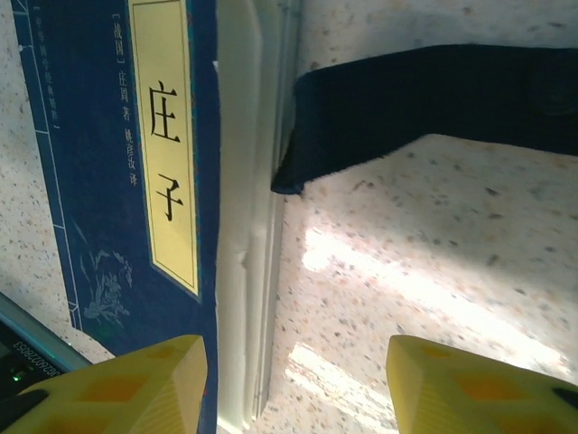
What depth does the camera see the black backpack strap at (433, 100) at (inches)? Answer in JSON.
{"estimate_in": 3.8}
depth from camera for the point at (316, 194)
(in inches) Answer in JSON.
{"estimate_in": 5.1}
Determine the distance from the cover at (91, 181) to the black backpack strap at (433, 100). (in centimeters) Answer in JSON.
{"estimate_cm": 14.0}
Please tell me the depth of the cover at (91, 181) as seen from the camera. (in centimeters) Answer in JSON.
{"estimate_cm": 15.4}
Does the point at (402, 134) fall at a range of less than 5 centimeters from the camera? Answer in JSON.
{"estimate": false}
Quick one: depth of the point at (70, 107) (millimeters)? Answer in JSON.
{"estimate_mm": 146}
